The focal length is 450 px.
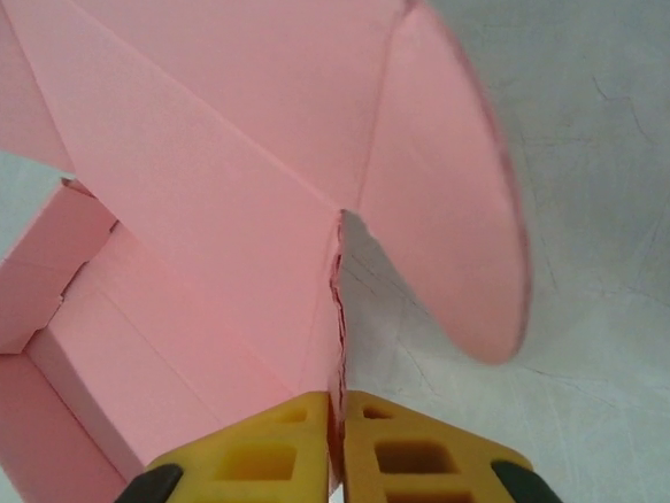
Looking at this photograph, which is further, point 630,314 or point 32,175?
point 32,175

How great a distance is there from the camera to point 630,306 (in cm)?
16.1

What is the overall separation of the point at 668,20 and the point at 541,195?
7.5cm

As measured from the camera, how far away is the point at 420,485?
0.191ft

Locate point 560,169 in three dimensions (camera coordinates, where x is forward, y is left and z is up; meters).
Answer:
(0.171, -0.085, 0.031)

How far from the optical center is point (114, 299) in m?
0.238

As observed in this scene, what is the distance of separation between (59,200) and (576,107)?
0.223 meters

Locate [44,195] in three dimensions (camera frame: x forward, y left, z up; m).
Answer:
(0.264, 0.174, 0.033)

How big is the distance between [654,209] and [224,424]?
198mm

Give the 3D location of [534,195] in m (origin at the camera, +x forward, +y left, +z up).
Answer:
(0.173, -0.077, 0.021)

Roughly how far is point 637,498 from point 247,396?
155 mm

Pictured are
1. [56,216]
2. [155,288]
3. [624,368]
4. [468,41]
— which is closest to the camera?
[624,368]

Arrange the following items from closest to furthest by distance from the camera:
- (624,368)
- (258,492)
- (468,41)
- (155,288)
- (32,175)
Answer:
1. (258,492)
2. (624,368)
3. (468,41)
4. (155,288)
5. (32,175)

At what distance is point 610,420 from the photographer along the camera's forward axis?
0.161 m

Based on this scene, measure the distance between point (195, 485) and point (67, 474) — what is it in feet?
0.652

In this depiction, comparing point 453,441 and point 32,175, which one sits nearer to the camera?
point 453,441

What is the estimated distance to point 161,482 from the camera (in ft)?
0.194

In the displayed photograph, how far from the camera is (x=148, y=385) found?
227mm

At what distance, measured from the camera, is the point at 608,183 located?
0.165 metres

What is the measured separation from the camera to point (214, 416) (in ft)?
0.700

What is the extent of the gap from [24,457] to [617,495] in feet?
0.803

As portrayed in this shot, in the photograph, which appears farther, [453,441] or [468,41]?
[468,41]

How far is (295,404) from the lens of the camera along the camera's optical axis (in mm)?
83
